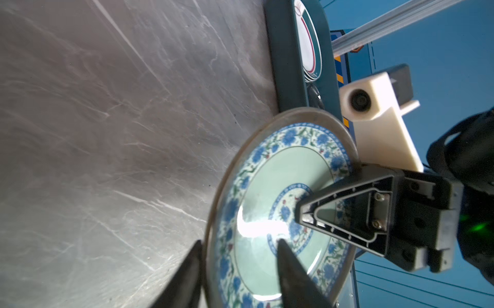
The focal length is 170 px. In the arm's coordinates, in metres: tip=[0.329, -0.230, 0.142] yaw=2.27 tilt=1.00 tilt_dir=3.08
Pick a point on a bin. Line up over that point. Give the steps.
Bin: at (283, 53)
Going straight down, the gripper lands at: (232, 246)
Error right in the image ≈ 0.209 m
Error up in the image ≈ 0.279 m
Image right, in the arm's axes = (cos(yaw), sin(yaw)) = (cos(2.27), sin(2.27)) = (-0.644, 0.765)
Image up, in the arm's axes = (-sin(yaw), cos(yaw)) = (-0.765, -0.644)
Move = error right * image right + error up * image up = 0.209 * (-0.644, 0.765) + 0.279 * (-0.765, -0.644) = (-0.348, -0.020) m
Goal = tip + move = (0.329, -0.230) + (-0.348, -0.020) = (-0.019, -0.250) m
Distance to move = sqrt((-0.348)^2 + (-0.020)^2) = 0.349 m
Already lined up (within 0.02 m)? 0.349 >= 0.02, so no
